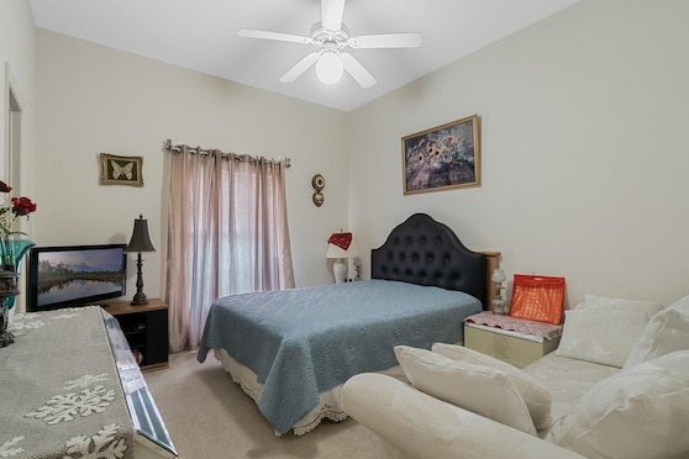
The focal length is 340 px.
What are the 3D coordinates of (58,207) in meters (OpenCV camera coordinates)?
(-2.40, -0.18, 2.82)

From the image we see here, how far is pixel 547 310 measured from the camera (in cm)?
250

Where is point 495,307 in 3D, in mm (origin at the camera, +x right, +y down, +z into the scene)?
(1233, 641, 2729)

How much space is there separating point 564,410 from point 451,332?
3.90 ft

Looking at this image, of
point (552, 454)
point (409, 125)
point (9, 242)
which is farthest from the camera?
point (409, 125)

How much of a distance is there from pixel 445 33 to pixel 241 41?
1.73 meters

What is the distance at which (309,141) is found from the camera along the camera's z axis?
14.1ft

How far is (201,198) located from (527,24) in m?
3.31

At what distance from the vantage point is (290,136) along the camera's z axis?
4.13m

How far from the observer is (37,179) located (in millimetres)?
2723

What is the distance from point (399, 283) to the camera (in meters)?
3.52

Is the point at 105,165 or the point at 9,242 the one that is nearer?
the point at 9,242

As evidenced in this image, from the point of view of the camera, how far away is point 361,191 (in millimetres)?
4459

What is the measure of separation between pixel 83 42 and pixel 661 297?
15.7ft

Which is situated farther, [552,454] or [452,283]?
[452,283]

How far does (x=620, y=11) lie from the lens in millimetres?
2260

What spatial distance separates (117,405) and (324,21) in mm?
2244

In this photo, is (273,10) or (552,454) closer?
(552,454)

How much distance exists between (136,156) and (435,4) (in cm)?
286

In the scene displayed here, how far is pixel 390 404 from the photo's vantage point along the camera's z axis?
1.02m

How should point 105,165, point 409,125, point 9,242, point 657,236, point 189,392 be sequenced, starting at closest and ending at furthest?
point 9,242, point 657,236, point 189,392, point 105,165, point 409,125

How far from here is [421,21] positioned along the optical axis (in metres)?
2.65

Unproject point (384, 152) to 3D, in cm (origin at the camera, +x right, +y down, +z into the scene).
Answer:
(49, -94, 411)
